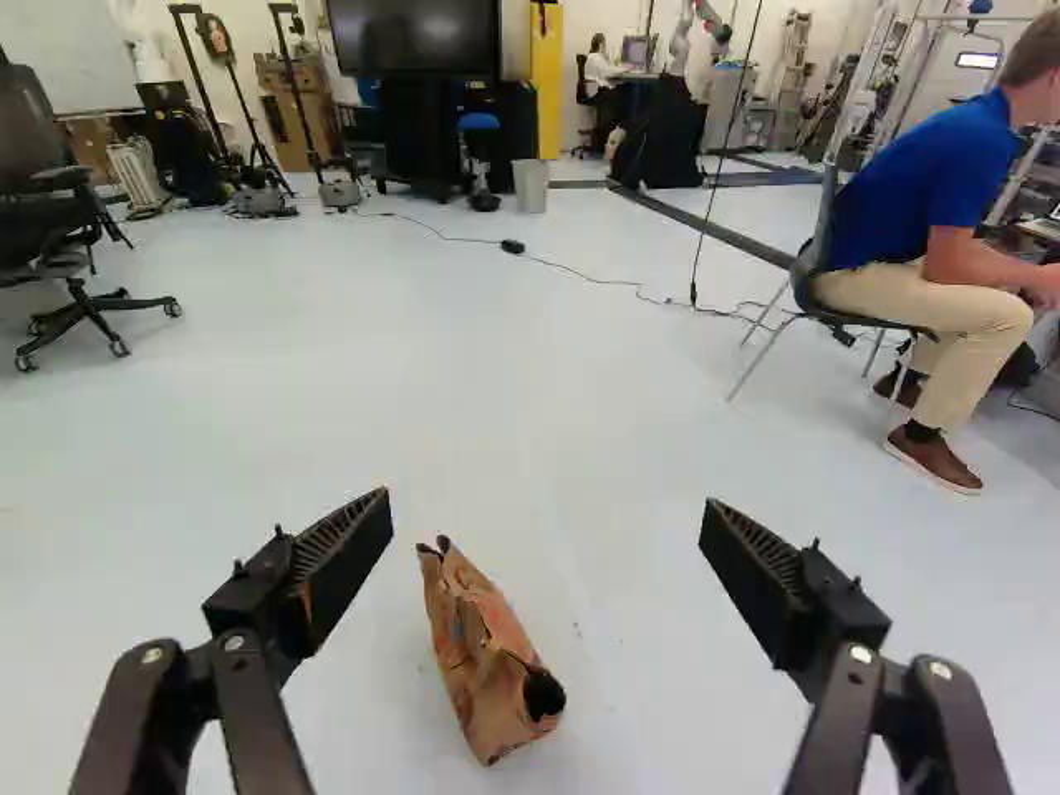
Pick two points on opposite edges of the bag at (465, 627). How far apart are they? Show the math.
Real span ≈ 35.1 cm
Opposite edges: (420, 546), (529, 741)
Span in pixels = √((529 − 420)² + (741 − 546)²) = 223 px
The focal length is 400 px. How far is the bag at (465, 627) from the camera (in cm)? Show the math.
Distance = focal length × real span ÷ span in pixels = 400 × 35.1 ÷ 223 = 63.0 cm
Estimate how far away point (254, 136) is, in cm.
347.7
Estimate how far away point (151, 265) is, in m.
2.558
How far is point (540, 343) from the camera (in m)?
1.939
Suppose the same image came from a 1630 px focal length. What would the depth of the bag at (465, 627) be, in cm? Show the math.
Distance = focal length × real span ÷ span in pixels = 1630 × 35.1 ÷ 223 = 256.6 cm
